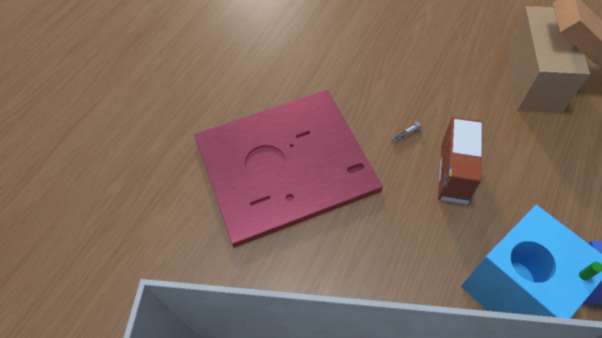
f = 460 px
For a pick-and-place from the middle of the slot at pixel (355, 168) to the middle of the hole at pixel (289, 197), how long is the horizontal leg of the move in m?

0.071 metres.

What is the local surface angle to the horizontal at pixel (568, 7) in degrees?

53°.

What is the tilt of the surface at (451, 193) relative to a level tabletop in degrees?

90°.

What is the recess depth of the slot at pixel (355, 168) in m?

0.006 metres.

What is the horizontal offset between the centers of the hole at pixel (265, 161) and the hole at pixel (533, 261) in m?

0.241 metres.

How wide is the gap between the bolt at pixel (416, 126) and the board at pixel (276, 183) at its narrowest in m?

0.035 metres.

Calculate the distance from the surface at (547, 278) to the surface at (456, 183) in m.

0.107 metres.

